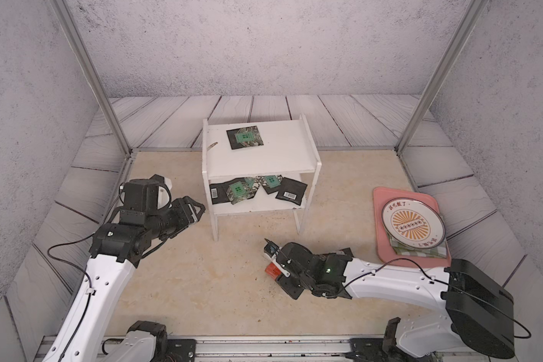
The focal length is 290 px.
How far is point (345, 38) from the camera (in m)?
0.926
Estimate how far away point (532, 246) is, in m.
0.699
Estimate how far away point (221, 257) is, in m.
0.931
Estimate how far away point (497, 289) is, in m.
0.457
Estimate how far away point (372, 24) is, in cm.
89.3
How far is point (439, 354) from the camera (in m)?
0.730
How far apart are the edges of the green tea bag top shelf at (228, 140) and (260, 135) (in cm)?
8.9
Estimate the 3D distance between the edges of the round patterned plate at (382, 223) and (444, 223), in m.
0.207
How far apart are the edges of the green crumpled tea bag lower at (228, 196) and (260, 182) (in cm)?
10.8
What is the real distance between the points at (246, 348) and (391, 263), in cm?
46.7
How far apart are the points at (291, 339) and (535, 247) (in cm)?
63.9
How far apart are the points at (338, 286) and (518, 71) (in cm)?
71.1
